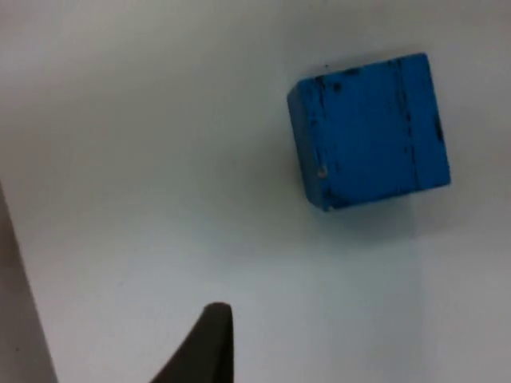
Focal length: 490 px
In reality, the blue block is 6.0 centimetres wide.
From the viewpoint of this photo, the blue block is 18.7 centimetres away.
